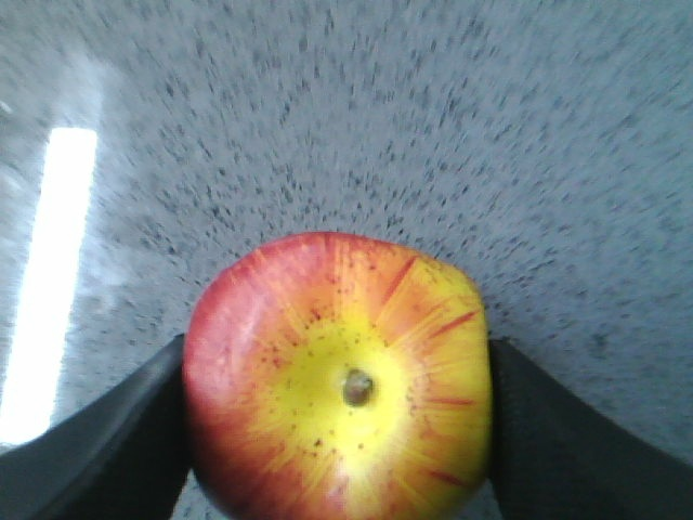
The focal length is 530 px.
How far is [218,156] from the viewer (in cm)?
19.7

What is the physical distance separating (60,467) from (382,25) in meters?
0.18

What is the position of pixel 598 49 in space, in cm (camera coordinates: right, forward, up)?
(9.9, 21.0, 7.6)

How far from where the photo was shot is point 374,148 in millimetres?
200

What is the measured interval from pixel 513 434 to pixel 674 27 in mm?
205

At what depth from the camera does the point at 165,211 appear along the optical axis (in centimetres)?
19.3

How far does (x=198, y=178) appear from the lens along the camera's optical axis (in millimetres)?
196

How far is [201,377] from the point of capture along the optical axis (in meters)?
0.10

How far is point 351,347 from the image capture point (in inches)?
3.81

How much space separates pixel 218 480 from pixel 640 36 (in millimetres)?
223

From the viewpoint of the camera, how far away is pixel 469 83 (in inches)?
8.09

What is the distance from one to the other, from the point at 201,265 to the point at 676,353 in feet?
0.57

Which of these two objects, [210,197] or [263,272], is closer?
[263,272]

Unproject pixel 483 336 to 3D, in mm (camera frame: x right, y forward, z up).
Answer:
(26, 101, -18)

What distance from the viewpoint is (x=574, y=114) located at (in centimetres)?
20.6

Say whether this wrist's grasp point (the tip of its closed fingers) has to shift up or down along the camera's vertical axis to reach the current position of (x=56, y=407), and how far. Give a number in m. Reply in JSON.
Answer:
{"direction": "down", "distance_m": 0.025}

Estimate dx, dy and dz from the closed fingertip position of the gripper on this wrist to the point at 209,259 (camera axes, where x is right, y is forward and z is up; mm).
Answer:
(-49, 71, 24)

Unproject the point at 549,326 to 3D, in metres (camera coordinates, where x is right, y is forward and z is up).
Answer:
(0.074, 0.193, -0.030)

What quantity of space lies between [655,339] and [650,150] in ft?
0.23

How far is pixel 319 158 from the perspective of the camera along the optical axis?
0.20 m

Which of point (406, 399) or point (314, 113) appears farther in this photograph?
point (314, 113)

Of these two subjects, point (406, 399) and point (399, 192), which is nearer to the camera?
point (406, 399)

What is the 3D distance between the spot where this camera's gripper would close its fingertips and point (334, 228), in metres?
0.08

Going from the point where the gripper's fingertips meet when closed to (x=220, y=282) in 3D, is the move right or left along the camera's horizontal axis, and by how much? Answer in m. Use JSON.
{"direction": "left", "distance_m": 0.025}

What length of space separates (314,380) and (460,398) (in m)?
0.03
